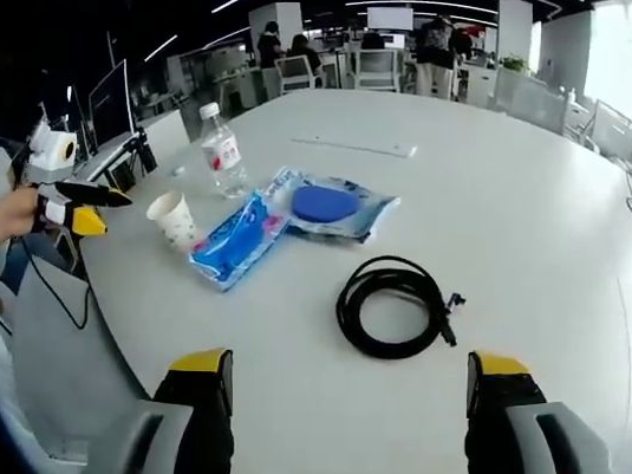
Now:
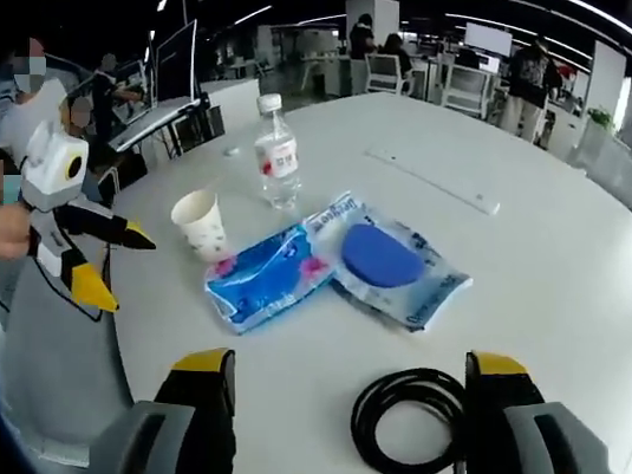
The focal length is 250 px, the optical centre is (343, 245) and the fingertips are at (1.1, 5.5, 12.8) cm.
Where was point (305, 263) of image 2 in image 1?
[265, 222]
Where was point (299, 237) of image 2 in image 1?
[256, 201]
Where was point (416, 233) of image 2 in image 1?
[347, 181]
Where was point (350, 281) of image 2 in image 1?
[303, 224]
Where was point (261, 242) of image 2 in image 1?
[225, 222]
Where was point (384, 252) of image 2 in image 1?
[325, 198]
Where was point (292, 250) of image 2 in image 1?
[252, 214]
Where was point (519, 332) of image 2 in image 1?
[454, 227]
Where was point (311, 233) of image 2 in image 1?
[263, 203]
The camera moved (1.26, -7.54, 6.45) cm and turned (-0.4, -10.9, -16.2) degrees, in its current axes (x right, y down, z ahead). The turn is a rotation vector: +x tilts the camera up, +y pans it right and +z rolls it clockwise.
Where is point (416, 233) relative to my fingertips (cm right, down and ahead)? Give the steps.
In image 1: (347, 181)
Lens distortion: small
Without the rotation = (347, 181) rotated by (0.4, 10.9, 16.2) degrees = (413, 188)
Parallax in y = 188 − 233 = -45 px
Pixels from centre = 188 − 245 = -57 px
Depth = (focal length × move down − pixels from centre × move ahead) / parallax = (250 × (-7.54) − (-57) × 6.45) / (-45) = (-1885 − (-367.65)) / (-45) = -1517.35 / (-45) = 33.7 cm
Right of the camera ≈ 10.0 cm
Down from the camera ≈ -1.6 cm
From the fingertips = (right, down, depth) − fingertips = (10.0, -1.6, 33.7) − (1.1, 5.5, 12.8) = (8.9, -7.1, 20.9) cm
Between the fingers? no
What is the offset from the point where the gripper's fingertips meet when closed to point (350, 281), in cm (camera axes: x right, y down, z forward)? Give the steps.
In image 1: (303, 224)
Lens distortion: small
Without the rotation = (303, 224) rotated by (0.4, 10.9, 16.2) degrees = (358, 219)
Parallax in y = 219 − 281 = -62 px
Pixels from centre = 219 − 245 = -26 px
Depth = (focal length × move down − pixels from centre × move ahead) / parallax = (250 × (-7.54) − (-26) × 6.45) / (-62) = (-1885 − (-167.7)) / (-62) = -1717.3 / (-62) = 27.7 cm
Right of the camera = (x − centre x) × depth / focal length = (350 − 343) × 27.7 / 250 = 0.8 cm
Down from the camera = (y − centre y) × depth / focal length = (281 − 245) × 27.7 / 250 = 4.0 cm
From the fingertips = (right, down, depth) − fingertips = (0.8, 4.0, 27.7) − (1.1, 5.5, 12.8) = (-0.3, -1.5, 14.9) cm
Between the fingers? no
